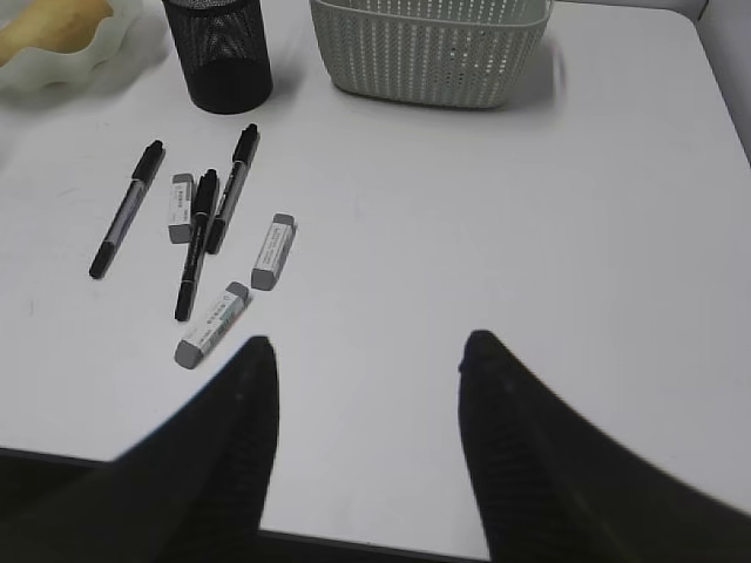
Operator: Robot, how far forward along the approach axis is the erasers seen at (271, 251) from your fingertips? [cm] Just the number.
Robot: 26.7
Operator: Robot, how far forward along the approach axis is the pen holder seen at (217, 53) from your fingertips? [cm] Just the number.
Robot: 38.6
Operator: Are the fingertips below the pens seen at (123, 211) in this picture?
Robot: yes
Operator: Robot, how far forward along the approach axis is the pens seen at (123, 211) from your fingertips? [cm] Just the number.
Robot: 30.6
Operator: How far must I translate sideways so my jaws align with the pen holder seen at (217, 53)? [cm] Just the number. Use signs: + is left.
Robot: 11.4
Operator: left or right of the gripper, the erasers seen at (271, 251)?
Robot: left
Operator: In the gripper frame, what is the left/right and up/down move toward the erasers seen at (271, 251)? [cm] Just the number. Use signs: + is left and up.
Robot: 6.5, -8.6
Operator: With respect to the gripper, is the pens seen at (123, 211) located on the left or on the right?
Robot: left
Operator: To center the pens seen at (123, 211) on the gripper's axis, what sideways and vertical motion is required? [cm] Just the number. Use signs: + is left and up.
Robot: 17.7, -7.0
